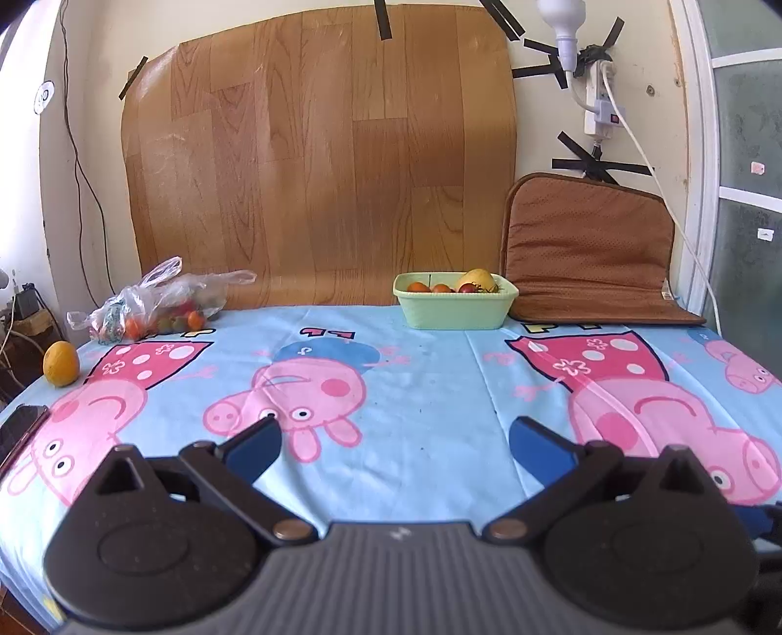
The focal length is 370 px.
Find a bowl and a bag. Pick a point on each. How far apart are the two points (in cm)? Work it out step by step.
Bowl: pixel (456, 306), depth ≈ 47.0 cm
Bag: pixel (162, 306), depth ≈ 49.3 cm
Gap across the image ≈ 45.5 cm
Depth gap = 49.3 − 47.0 = 2.3 cm
Straight-line distance = √(gap across the image² + depth gap²) = √(45.5² + 2.3²) = 45.6 cm
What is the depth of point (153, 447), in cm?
26.2
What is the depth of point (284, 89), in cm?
49.3
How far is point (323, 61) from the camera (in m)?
0.473
